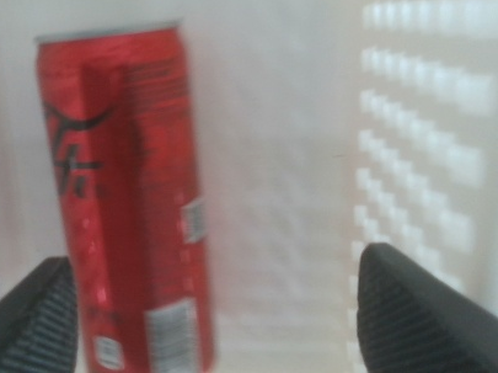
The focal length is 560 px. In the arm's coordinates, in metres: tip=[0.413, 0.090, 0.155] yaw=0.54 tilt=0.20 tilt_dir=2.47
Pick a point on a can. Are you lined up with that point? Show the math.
Can: at (158, 220)
Where the gripper would land: (233, 166)
Offset right in the image: about -0.025 m
Offset up in the image: about -0.006 m
Image right, in the arm's axes = (cos(yaw), sin(yaw)) = (cos(0.54), sin(0.54)) = (0.858, 0.514)
Image up, in the arm's axes = (-sin(yaw), cos(yaw)) = (-0.514, 0.858)
Move = offset right * image right + offset up * image up = -0.025 * (0.858, 0.514) + (-0.006) * (-0.514, 0.858) = (-0.018, -0.018) m
New position = tip + move = (0.413, 0.090) + (-0.018, -0.018) = (0.395, 0.072) m
Distance to move = sqrt((-0.018)^2 + (-0.018)^2) = 0.025 m
Lined up (within 0.02 m)? 0.025 >= 0.02, so no
